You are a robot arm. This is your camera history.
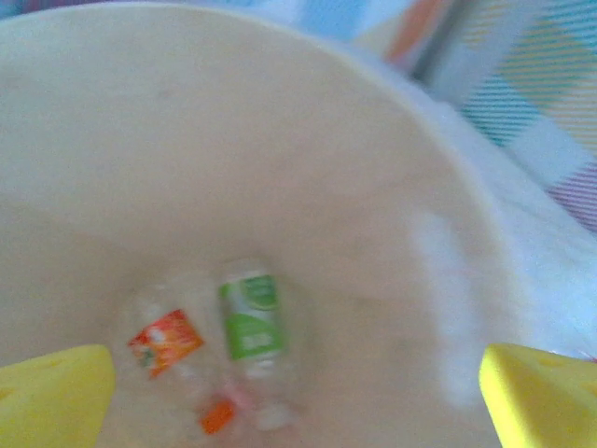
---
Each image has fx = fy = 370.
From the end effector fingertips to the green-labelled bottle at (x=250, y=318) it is 265 mm.
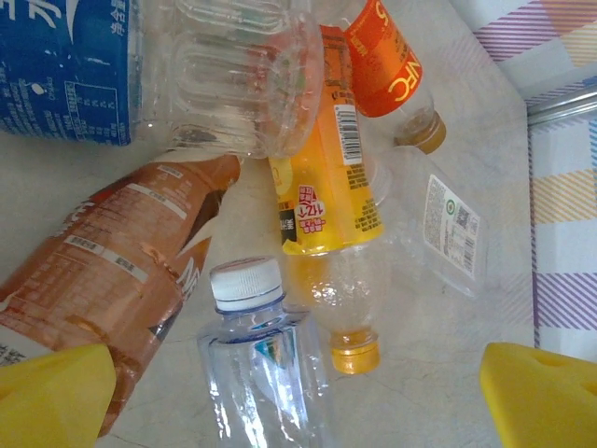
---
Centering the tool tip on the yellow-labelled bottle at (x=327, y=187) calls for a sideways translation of 18 mm to the right.
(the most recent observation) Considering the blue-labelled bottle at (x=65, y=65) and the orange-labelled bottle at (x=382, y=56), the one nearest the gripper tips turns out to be the blue-labelled bottle.
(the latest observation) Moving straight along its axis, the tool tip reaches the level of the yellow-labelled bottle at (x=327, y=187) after 121 mm.
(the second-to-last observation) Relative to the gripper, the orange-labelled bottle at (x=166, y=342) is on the left.
